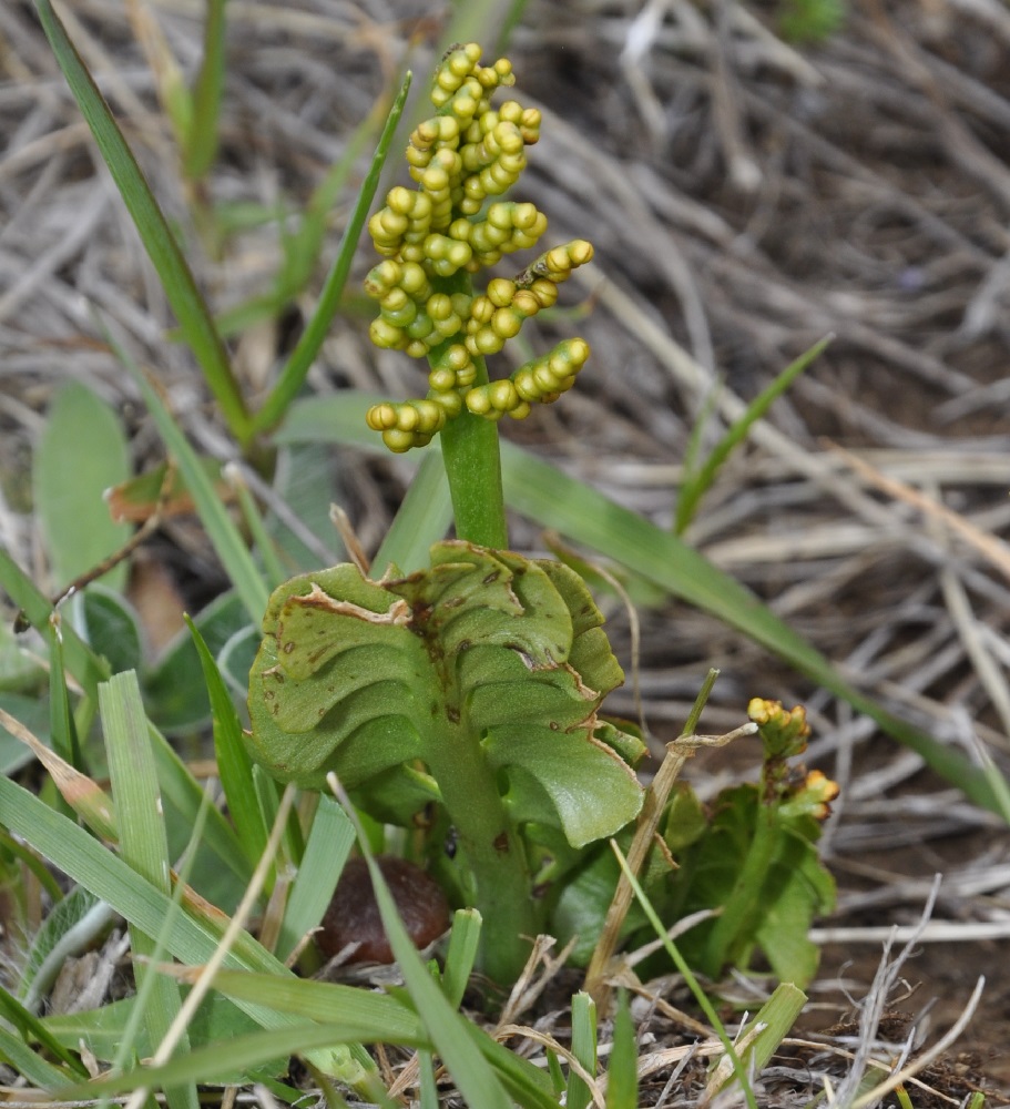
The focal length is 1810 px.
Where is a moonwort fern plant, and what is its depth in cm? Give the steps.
Pixel: (487, 616)
Edge pixels: (447, 57), (520, 968)
Size in the image = √((520 − 447)² + (968 − 57)²) = 914 px
Actual size ≈ 5.8 cm
Distance from the camera = focal length × actual size / size in the image = 1810 × 5.8 / 914 = 11.5 cm
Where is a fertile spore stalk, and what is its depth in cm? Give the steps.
Pixel: (445, 286)
Edge pixels: (467, 47), (467, 539)
Size in the image = 539 − 47 = 492 px
Actual size ≈ 2.9 cm
Distance from the camera = focal length × actual size / size in the image = 1810 × 2.9 / 492 = 10.7 cm
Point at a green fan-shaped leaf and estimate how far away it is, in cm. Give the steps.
Pixel: (448, 684)
Edge pixels: (262, 644), (638, 741)
Size in the image = √((638 − 262)² + (741 − 644)²) = 388 px
Actual size ≈ 2.5 cm
Distance from the camera = focal length × actual size / size in the image = 1810 × 2.5 / 388 = 11.7 cm
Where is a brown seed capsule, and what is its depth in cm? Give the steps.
Pixel: (365, 909)
Edge pixels: (316, 934), (441, 892)
Size in the image = √((441 − 316)² + (934 − 892)²) = 132 px
Actual size ≈ 1.0 cm
Distance from the camera = focal length × actual size / size in the image = 1810 × 1.0 / 132 = 13.7 cm
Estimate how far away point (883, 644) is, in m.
0.20
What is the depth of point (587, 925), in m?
0.14
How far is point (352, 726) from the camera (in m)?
0.12
